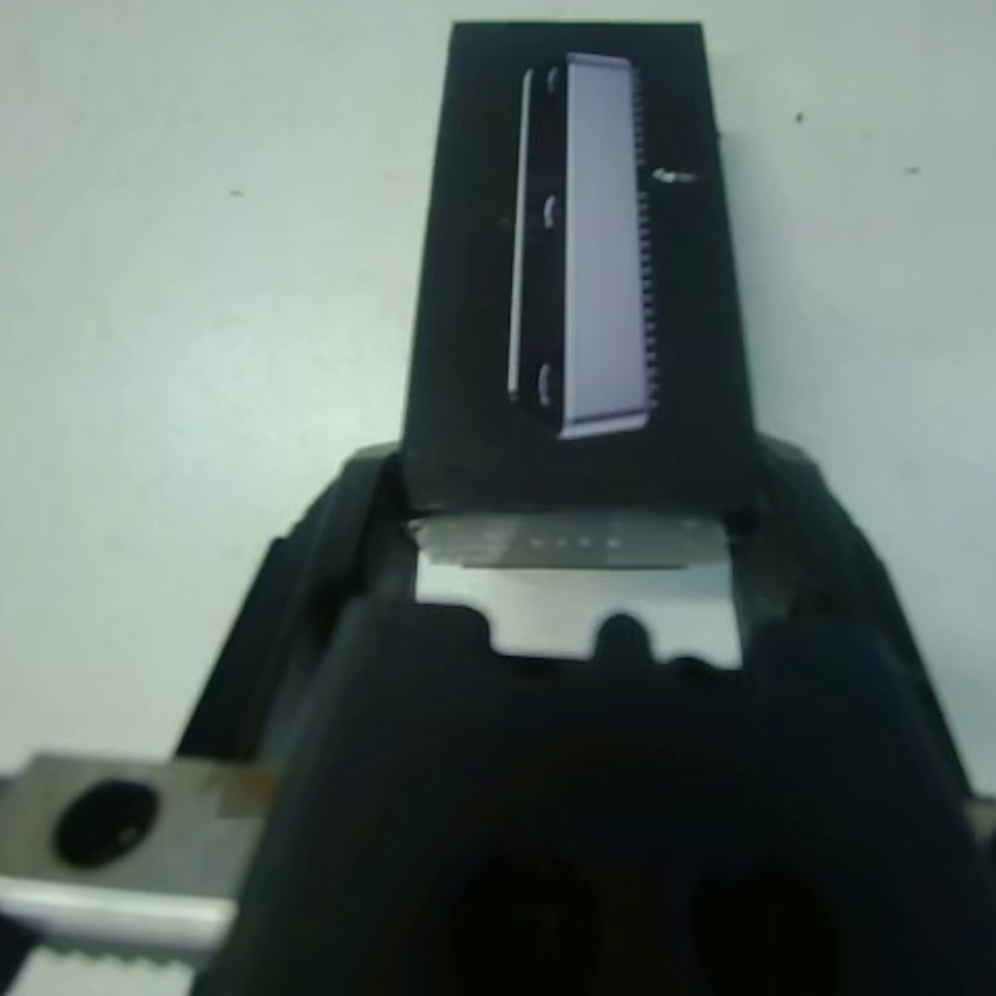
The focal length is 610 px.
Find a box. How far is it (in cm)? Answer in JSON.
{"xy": [579, 413], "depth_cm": 9.8}
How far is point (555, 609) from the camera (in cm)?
14.7
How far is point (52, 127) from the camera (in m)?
0.170
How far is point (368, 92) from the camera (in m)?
0.166
